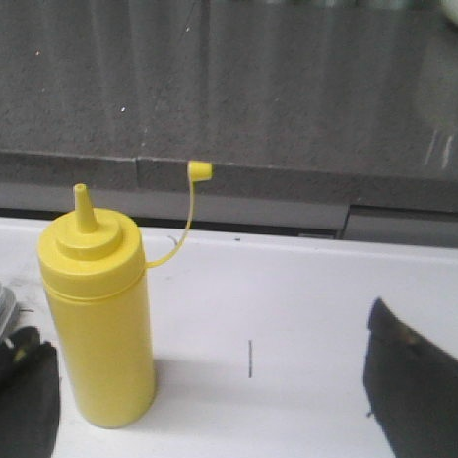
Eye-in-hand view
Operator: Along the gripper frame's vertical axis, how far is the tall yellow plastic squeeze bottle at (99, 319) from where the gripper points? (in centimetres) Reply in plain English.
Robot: The up/down move of the end effector in its own frame that lines it up with the tall yellow plastic squeeze bottle at (99, 319) is 8.0 cm down.
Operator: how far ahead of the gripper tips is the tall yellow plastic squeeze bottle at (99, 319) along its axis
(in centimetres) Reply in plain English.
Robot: Depth-wise, along the approach, the tall yellow plastic squeeze bottle at (99, 319) lies in front of the fingers by 14.8 cm.
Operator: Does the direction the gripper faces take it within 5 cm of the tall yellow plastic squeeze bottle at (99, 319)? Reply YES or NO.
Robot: NO
